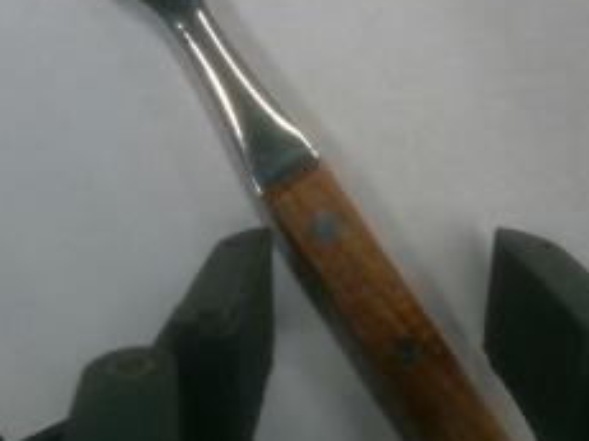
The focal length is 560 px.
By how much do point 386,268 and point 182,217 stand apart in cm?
4.6

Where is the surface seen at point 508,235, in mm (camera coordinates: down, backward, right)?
(3, -89, 35)

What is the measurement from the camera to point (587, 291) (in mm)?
70

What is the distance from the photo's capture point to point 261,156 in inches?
4.13

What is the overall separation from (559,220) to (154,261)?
0.272ft

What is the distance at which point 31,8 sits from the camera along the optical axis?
11.3cm

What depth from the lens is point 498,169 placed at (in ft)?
0.360

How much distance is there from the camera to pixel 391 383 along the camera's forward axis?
0.090m

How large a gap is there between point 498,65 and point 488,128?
1.3 centimetres

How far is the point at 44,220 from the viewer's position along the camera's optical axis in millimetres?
115

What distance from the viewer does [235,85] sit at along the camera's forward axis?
0.109 meters

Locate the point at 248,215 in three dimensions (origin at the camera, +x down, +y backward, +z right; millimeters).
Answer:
(-1, -113, -9)

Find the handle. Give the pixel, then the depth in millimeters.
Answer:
(353, 271), 92 millimeters

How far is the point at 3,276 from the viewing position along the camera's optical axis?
0.115m

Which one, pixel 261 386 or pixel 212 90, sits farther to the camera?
pixel 212 90

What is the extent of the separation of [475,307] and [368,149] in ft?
0.128

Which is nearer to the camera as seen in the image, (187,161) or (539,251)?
(539,251)
